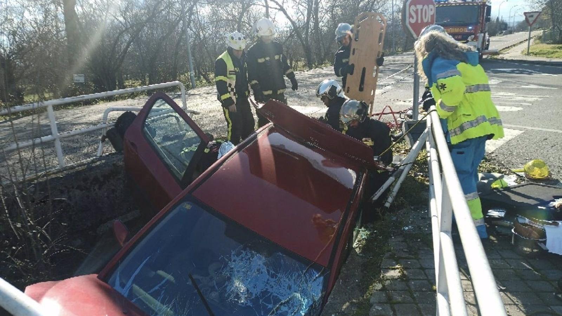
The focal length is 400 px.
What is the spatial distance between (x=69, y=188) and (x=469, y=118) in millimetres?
3920

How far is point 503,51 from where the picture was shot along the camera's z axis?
2744cm

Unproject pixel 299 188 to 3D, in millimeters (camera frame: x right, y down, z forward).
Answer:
(116, 193, 2533)

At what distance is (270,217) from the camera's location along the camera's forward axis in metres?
2.35

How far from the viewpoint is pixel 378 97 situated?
35.7ft

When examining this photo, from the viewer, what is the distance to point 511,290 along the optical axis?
283 centimetres

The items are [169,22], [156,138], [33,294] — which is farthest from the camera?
[169,22]

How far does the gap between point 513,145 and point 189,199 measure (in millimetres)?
5627

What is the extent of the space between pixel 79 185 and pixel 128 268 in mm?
2410

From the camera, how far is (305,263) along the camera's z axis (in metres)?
2.22

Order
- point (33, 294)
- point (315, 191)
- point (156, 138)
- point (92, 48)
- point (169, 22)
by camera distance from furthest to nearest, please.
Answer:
point (169, 22), point (92, 48), point (156, 138), point (315, 191), point (33, 294)

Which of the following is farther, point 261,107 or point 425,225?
point 425,225

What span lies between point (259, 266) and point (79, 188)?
282 cm

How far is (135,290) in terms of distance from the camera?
2076 mm

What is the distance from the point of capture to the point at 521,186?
3793 mm

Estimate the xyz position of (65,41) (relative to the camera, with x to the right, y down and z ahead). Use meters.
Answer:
(-8.66, -4.66, 16.16)

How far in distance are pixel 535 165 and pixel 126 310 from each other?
4318 mm

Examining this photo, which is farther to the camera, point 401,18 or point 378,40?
point 378,40

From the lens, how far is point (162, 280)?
2.13 m

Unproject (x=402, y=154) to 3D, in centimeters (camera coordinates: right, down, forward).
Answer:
(183, -6, 605)

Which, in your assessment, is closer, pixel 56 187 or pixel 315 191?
pixel 315 191

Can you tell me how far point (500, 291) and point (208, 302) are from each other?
206 cm

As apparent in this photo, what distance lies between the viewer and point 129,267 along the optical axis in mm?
2168
